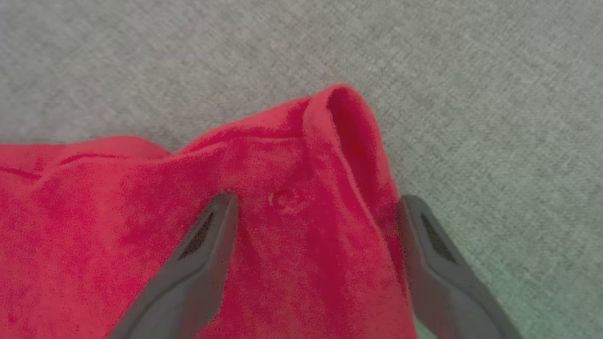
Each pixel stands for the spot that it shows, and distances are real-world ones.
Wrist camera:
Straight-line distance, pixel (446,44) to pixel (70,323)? 5.4 inches.
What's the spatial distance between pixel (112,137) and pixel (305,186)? 2.3 inches.
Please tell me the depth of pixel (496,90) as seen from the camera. 5.0 inches.
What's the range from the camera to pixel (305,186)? 4.6 inches.
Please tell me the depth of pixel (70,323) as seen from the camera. 4.5 inches.
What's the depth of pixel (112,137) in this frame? 4.8 inches.
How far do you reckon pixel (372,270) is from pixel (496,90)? 2.7 inches.
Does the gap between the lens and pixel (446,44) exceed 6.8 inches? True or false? False.
